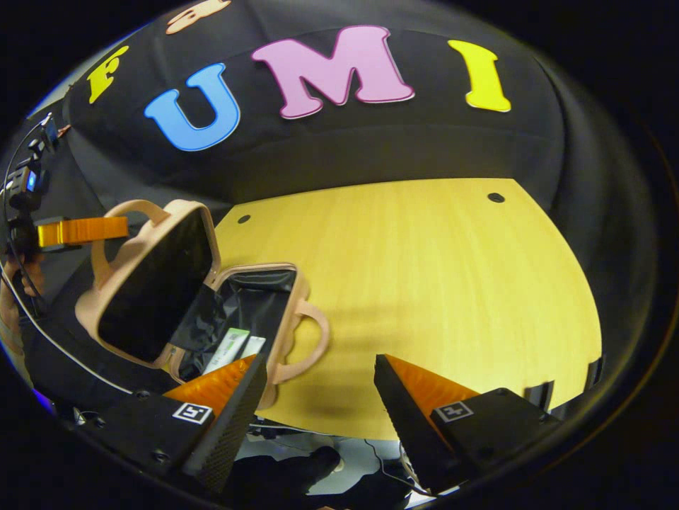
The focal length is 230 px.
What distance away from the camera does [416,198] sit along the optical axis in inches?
24.81

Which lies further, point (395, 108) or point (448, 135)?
point (448, 135)

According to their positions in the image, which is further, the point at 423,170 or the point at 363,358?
the point at 423,170

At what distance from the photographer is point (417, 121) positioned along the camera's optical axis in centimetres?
48.5

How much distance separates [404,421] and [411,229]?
0.512 m

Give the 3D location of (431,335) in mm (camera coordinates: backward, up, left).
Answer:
(-336, -150, -159)

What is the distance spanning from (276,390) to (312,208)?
60.3 centimetres

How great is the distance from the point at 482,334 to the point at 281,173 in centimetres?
73.6

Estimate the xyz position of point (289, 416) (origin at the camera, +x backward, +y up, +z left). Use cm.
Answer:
(-27.2, -30.1, 7.2)

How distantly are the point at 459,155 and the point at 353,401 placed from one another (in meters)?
0.753

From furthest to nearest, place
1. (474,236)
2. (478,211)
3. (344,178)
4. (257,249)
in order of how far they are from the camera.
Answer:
(344,178) → (257,249) → (478,211) → (474,236)

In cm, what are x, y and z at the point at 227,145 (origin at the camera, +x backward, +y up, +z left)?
(-55.8, 39.2, 33.5)

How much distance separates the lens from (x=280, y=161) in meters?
0.637

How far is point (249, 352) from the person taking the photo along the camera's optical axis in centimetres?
35.5

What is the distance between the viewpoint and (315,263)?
53.5 centimetres

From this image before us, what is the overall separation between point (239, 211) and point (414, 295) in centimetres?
78.7

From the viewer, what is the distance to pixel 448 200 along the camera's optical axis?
1.943 feet

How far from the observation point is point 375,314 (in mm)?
396

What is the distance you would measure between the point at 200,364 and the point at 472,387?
0.507 meters

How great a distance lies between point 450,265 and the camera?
432 millimetres

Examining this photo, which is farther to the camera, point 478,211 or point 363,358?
point 478,211

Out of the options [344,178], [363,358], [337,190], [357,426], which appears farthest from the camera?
[337,190]

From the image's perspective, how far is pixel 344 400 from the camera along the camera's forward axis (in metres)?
0.284
